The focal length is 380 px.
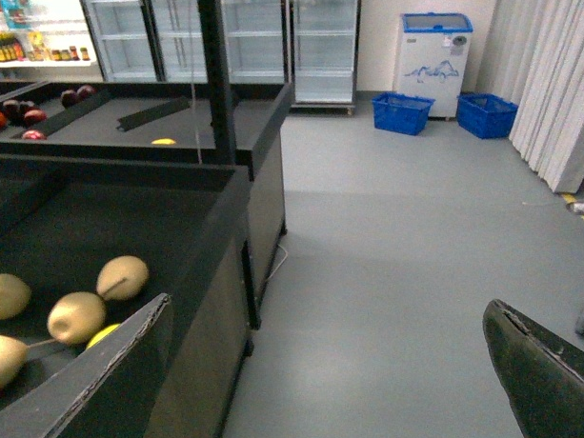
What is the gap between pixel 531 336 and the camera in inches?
3.19

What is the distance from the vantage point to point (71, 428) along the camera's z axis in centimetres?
6.2

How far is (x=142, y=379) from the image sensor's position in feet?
0.27

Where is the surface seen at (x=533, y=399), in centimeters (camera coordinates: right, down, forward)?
(5.2, 3.9, 8.0)

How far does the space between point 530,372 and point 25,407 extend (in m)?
0.10

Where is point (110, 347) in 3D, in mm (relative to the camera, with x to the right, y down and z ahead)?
(-37, 26, 77)

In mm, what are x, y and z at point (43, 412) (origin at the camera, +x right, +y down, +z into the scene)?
(-41, 32, 61)

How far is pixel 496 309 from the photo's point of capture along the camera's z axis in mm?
94

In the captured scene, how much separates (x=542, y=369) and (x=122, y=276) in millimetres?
693

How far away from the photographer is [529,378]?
0.08 meters

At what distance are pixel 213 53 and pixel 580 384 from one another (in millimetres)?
973

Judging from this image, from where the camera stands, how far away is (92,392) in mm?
67

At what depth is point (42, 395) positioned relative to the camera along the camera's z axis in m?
0.07

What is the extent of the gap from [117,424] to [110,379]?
0.01m

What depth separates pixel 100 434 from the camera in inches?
2.75

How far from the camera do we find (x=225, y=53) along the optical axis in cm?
92.9

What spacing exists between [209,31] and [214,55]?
0.05 metres

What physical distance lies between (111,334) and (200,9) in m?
0.96
